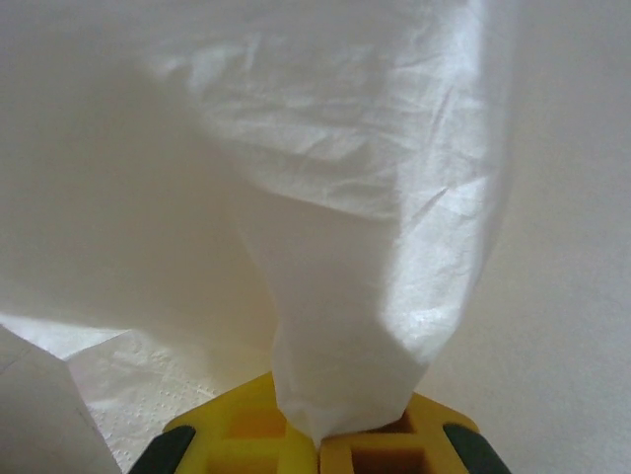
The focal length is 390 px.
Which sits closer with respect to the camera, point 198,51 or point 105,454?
point 198,51

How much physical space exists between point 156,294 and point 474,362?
0.164 metres

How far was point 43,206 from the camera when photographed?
0.624ft

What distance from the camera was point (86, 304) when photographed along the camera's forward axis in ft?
0.636

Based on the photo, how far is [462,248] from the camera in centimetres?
17.2

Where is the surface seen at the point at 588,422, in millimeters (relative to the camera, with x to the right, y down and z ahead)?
(145, 96, 201)

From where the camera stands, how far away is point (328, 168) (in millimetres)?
167

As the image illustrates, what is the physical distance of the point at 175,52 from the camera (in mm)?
173

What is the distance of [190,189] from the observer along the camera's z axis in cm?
18.4

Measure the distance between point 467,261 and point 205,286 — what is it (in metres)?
0.123

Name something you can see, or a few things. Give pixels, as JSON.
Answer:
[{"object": "white napkin", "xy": [364, 247]}]

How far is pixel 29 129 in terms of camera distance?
186 millimetres

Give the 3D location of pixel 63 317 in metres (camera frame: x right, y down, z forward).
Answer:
(-0.124, 0.040, 0.193)

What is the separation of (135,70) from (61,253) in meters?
0.097

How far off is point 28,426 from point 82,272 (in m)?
0.111

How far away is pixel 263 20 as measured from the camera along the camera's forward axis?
0.544ft
